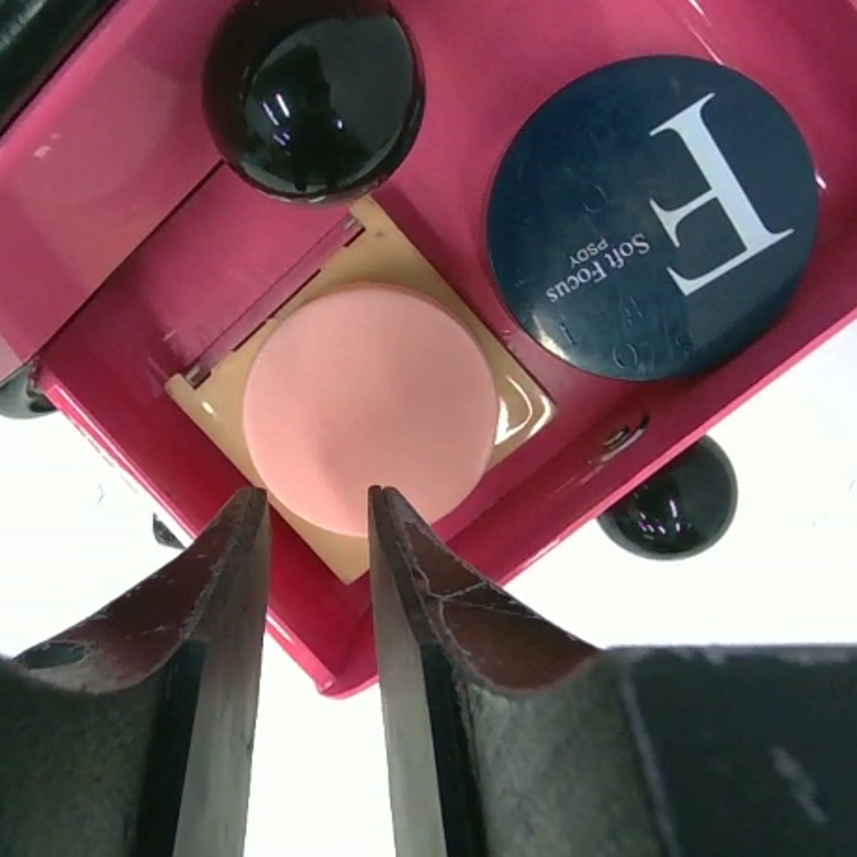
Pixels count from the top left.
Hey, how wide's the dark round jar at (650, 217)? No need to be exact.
0.06 meters.

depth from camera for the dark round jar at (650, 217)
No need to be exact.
0.16 meters.

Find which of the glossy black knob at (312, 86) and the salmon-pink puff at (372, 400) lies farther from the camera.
The salmon-pink puff.

